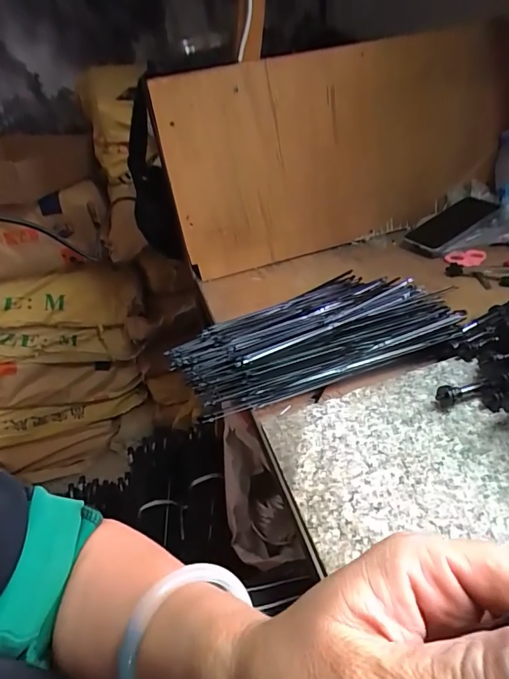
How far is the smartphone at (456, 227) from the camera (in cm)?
71.3
